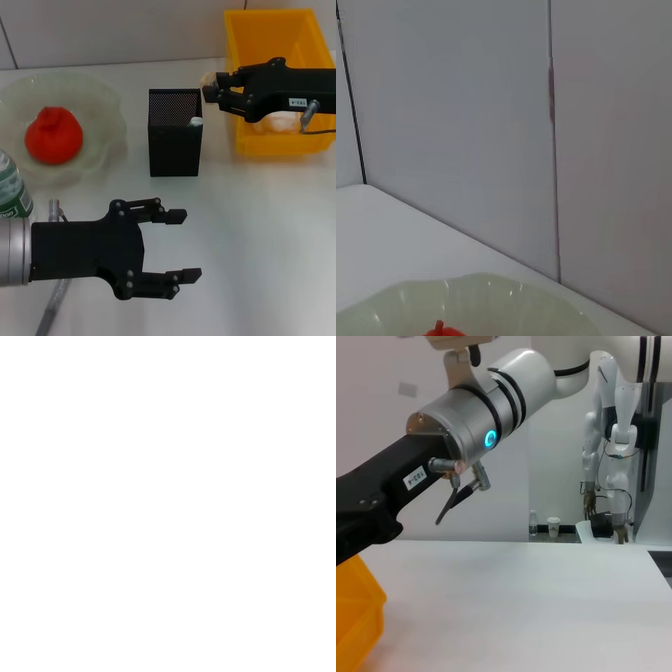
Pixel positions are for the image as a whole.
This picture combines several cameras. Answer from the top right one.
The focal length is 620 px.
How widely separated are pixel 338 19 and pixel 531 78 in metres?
0.367

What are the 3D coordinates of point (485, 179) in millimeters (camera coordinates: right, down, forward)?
(-20, 12, 657)

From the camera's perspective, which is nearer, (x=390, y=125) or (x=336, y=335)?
(x=336, y=335)

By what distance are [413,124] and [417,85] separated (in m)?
0.056

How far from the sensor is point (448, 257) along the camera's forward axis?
0.667 m

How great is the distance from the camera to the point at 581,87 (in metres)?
0.510

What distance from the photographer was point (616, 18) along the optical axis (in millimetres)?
464

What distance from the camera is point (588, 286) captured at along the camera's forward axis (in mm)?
577

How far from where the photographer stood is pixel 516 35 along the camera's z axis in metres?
0.553

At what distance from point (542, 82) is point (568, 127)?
1.81 inches

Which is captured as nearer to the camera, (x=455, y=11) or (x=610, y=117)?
(x=610, y=117)

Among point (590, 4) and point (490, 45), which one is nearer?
point (590, 4)

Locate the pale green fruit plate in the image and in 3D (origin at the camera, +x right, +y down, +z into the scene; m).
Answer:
[547,329], at (0.032, 0.121, 0.473)

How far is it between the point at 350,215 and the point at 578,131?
374 millimetres

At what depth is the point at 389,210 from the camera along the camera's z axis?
2.597 ft

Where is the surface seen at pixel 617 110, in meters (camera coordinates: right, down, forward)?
(0.087, -0.045, 0.489)

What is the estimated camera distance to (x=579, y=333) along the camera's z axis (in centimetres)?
45.0

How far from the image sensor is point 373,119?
0.818 m
